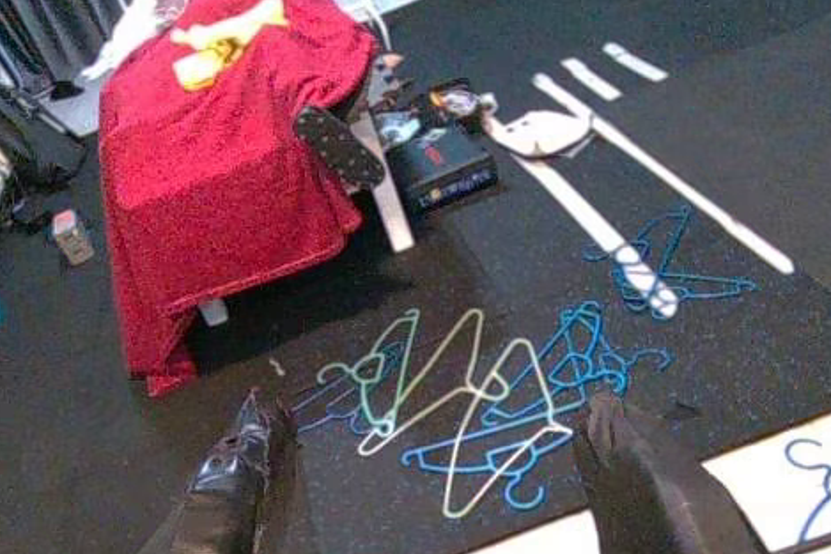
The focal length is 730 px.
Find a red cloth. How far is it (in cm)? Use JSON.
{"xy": [222, 206], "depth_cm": 121.8}
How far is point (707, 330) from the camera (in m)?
1.126
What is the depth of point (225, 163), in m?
1.204
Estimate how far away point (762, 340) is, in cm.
108.0
